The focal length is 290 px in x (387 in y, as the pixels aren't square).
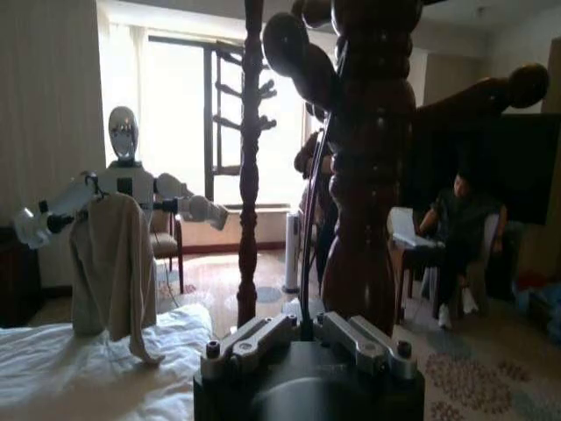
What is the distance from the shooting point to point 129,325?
1187 mm

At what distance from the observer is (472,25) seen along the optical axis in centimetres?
366.0

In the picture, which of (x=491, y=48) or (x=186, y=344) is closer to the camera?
(x=186, y=344)

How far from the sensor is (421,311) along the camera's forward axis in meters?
3.108

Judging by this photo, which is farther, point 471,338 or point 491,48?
point 491,48

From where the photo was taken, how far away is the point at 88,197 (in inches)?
60.01

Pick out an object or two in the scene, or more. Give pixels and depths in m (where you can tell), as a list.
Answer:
- dark wooden coat stand [359, 175]: 0.293 m
- clothes hanger [308, 220]

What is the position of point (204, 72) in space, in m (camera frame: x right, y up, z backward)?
(-1.196, 1.607, -4.282)

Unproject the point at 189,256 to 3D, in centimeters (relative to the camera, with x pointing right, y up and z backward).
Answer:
(-141.3, -46.8, -426.3)

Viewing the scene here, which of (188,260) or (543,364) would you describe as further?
(188,260)

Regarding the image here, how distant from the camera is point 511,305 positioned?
336.2 centimetres

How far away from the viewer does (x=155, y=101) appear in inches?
160.98

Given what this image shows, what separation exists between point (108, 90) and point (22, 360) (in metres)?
2.594

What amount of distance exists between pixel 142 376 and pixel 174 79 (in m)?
3.760

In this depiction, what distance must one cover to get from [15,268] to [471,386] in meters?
3.860

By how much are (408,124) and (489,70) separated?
4851 millimetres

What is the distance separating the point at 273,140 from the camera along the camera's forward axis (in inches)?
183.69

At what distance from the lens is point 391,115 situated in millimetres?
276
